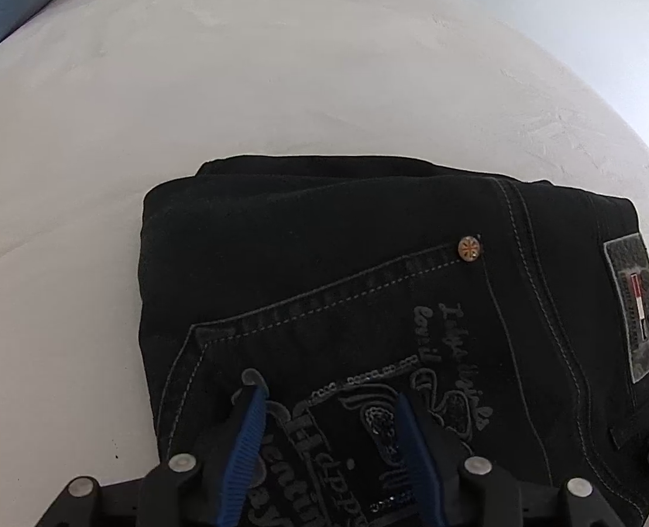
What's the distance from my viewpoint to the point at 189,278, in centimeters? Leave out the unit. 14.2
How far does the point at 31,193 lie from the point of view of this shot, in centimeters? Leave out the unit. 20.0
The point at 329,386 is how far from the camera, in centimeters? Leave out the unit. 11.6
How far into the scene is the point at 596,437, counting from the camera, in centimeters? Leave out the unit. 11.2
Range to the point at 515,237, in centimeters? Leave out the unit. 14.3
